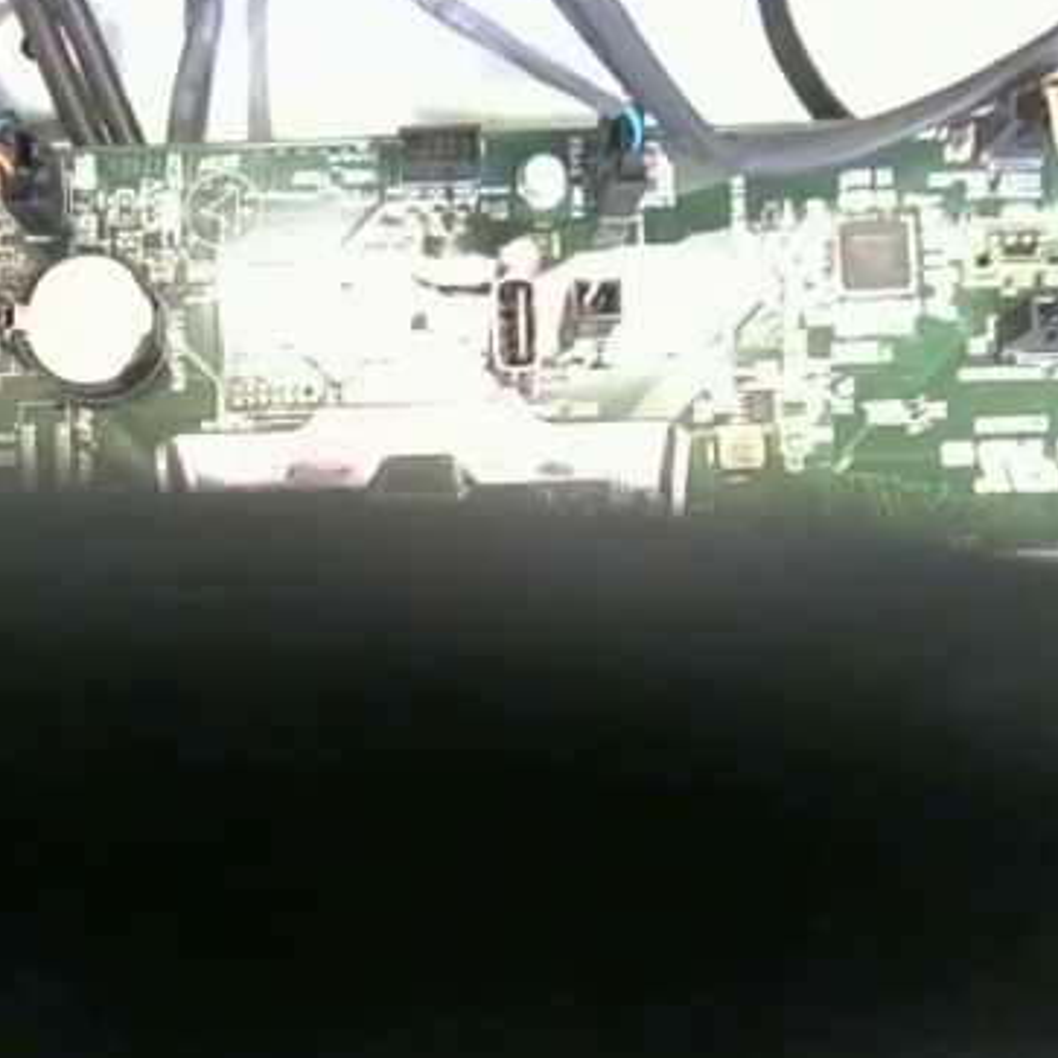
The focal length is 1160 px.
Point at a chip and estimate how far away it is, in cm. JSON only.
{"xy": [872, 246], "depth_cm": 18.0}
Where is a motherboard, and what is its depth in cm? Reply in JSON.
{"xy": [951, 339], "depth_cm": 17.9}
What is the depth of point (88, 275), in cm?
17.8
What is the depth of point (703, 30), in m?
0.193
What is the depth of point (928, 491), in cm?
17.8
